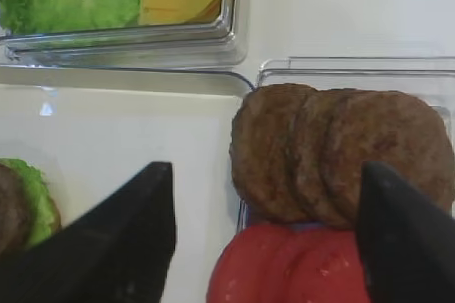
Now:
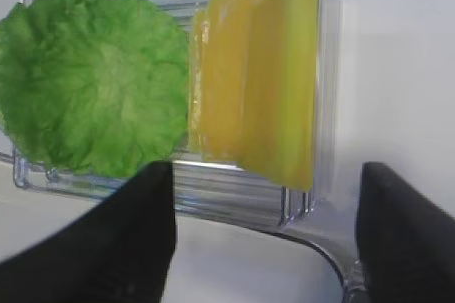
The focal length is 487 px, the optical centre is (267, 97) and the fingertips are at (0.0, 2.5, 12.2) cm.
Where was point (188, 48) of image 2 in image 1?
out of view
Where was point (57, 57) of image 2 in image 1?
out of view
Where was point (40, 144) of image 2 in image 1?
[13, 12]
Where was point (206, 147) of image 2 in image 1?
[154, 18]
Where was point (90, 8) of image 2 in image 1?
out of view
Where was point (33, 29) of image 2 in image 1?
out of view
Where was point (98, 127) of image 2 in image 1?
[60, 15]
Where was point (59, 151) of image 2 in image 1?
[25, 24]
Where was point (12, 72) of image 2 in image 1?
out of view
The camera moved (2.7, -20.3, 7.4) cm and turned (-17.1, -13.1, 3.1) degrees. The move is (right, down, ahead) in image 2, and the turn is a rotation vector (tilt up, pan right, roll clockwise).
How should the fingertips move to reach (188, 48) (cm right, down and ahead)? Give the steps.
Match in image 1: out of view, so can't triangulate
Depth by eye ≈ 30.6 cm
Right of the camera = (x - centre x) × depth / focal length = (188 - 267) × 30.6 / 487 = -5.0 cm
Down from the camera = (y - centre y) × depth / focal length = (48 - 97) × 30.6 / 487 = -3.1 cm
Offset = (right, down, depth) - fingertips = (-5.0, -3.1, 30.6) - (0.0, 2.5, 12.2) = (-5.0, -5.6, 18.4) cm
Would closing now pinch that exact spot? no
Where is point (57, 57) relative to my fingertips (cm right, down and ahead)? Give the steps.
Match in image 1: out of view, so can't triangulate
Depth by eye ≈ 31.7 cm
Right of the camera = (x - centre x) × depth / focal length = (57 - 267) × 31.7 / 487 = -13.7 cm
Down from the camera = (y - centre y) × depth / focal length = (57 - 97) × 31.7 / 487 = -2.6 cm
Offset = (right, down, depth) - fingertips = (-13.7, -2.6, 31.7) - (0.0, 2.5, 12.2) = (-13.7, -5.1, 19.5) cm
Would closing now pinch that exact spot? no
